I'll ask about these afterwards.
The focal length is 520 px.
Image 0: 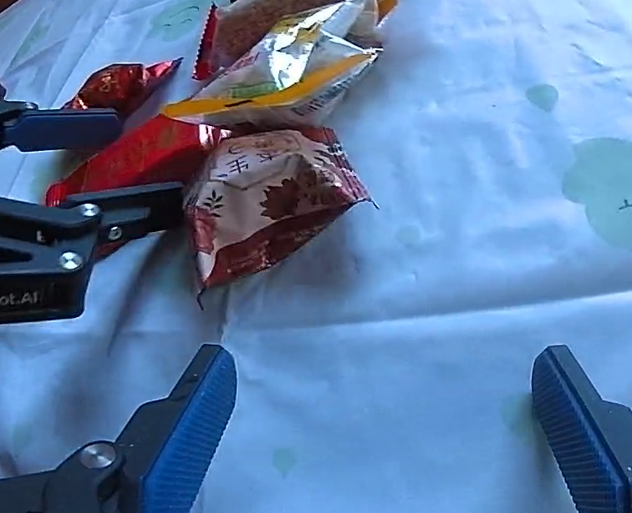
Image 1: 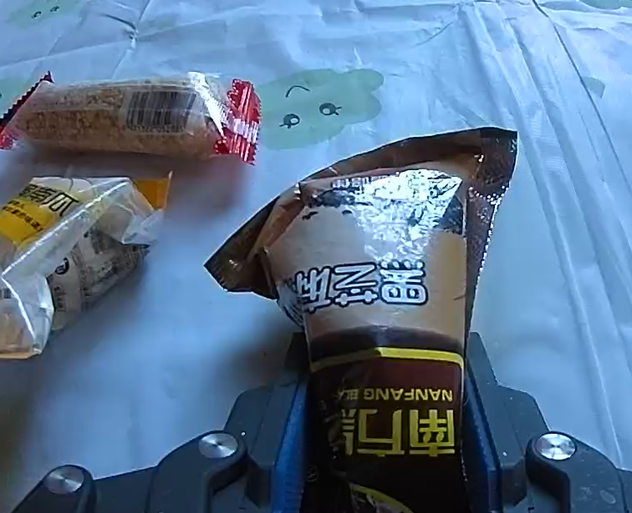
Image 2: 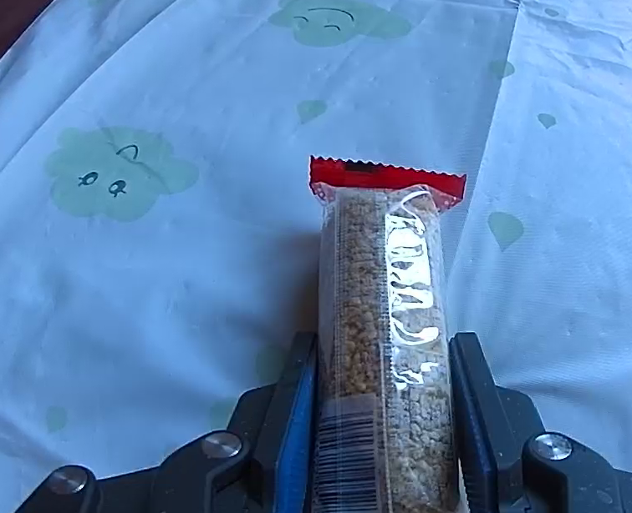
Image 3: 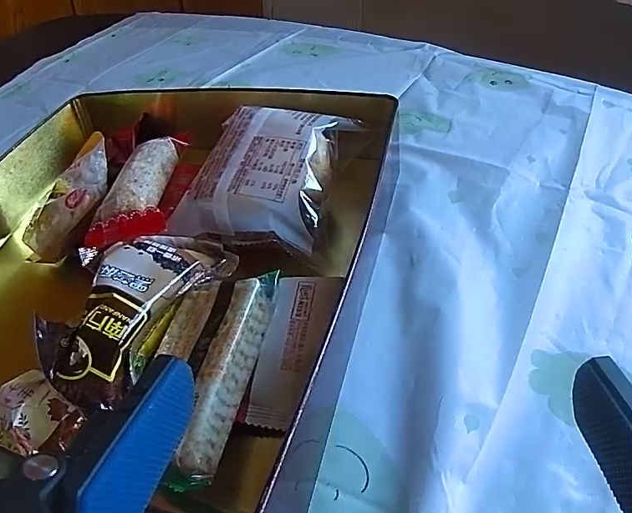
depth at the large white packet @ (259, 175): 26.6 centimetres
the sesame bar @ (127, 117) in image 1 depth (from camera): 16.6 centimetres
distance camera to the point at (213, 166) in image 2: 17.1 centimetres
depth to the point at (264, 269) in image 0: 16.7 centimetres
